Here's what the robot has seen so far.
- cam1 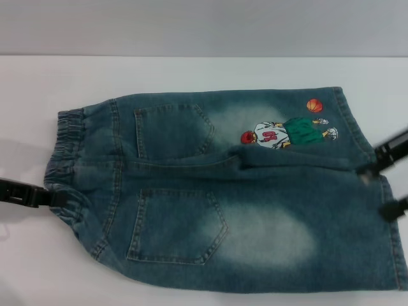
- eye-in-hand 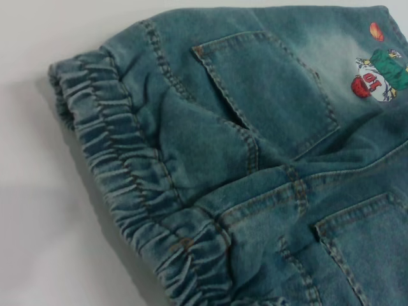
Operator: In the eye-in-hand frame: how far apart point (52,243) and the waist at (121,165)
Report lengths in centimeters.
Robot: Straight line: 6.1 centimeters.
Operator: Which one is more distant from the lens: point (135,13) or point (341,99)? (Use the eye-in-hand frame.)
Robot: It would be point (341,99).
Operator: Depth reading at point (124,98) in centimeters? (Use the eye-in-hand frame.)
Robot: About 26.6 centimeters.
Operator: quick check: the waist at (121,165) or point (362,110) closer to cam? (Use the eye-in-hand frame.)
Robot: It looks like the waist at (121,165) is nearer.
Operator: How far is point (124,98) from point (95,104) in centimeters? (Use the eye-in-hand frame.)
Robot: Around 2.1 centimeters.
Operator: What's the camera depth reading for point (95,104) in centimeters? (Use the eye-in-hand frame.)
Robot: Maybe 25.3 centimeters.
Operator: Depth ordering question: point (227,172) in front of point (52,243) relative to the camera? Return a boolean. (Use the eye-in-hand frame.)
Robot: false
